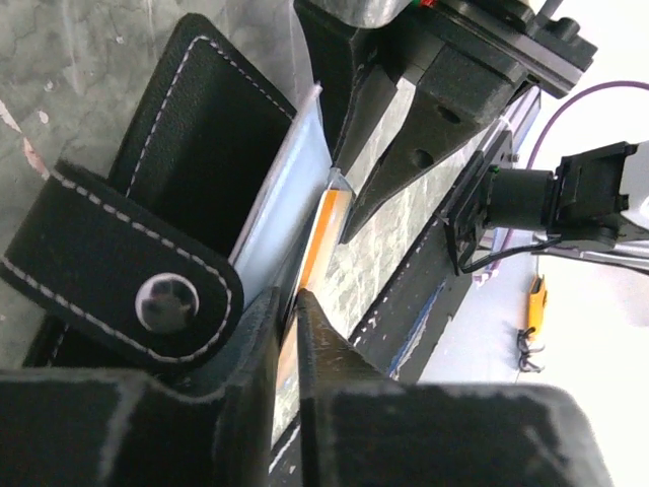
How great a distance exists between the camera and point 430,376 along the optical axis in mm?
423

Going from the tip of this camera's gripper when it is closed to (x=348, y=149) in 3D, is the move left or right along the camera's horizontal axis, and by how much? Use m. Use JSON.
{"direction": "right", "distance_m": 0.022}

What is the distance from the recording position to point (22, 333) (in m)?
0.126

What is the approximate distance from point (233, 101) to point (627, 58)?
2.140ft

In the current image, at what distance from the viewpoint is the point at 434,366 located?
0.430m

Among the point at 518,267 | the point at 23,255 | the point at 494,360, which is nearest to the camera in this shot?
the point at 23,255

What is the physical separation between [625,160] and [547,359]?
1.961ft

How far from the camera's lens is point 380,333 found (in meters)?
0.326

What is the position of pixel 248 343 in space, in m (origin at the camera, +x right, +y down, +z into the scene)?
(-0.016, 0.022, 0.094)

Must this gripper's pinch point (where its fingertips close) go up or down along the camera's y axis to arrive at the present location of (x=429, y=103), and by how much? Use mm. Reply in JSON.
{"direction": "up", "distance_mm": 58}

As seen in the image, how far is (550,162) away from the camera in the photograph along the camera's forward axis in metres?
0.710

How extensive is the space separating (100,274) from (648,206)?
0.395 meters

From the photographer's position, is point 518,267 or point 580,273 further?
point 580,273

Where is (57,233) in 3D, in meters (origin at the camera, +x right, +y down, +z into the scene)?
(-0.051, -0.002, 0.081)

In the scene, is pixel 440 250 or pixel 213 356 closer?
pixel 213 356

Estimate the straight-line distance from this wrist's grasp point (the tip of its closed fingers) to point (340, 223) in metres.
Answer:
0.055

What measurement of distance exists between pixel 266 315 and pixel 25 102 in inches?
3.56

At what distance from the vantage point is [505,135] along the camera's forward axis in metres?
0.513

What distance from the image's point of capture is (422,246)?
36.9 centimetres

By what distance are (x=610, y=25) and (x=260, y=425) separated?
68.7 centimetres

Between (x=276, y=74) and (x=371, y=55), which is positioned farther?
(x=276, y=74)

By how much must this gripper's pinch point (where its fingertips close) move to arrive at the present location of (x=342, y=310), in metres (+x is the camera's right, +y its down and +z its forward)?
(0.023, 0.024, 0.128)

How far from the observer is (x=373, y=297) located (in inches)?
12.20

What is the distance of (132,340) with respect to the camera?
0.082 meters

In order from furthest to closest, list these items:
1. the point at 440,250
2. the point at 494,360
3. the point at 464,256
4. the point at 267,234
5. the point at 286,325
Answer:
the point at 494,360, the point at 464,256, the point at 440,250, the point at 286,325, the point at 267,234

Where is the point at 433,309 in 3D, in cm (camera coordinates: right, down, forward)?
(9.8, 6.0, 40.1)

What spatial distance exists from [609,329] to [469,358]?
1.789ft
